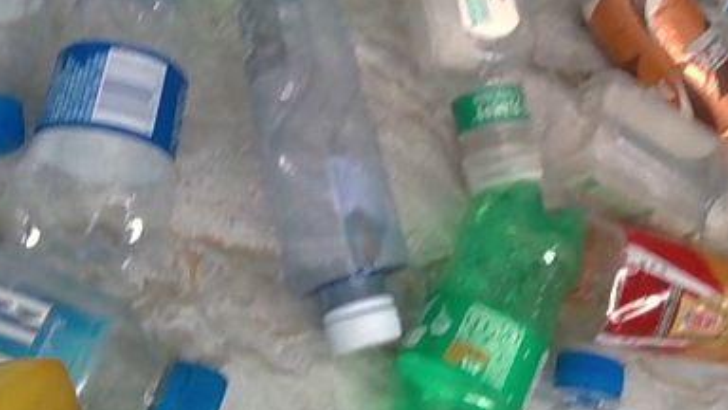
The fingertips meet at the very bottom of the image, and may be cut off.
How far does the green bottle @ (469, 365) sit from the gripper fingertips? Approx. 220 mm
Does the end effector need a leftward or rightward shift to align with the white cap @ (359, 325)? Left
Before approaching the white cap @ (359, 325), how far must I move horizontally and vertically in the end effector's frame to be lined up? 35 mm to the left; 141 mm down
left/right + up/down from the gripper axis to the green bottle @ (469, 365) 11 mm to the right; 149 mm down
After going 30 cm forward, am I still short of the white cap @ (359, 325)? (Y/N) N
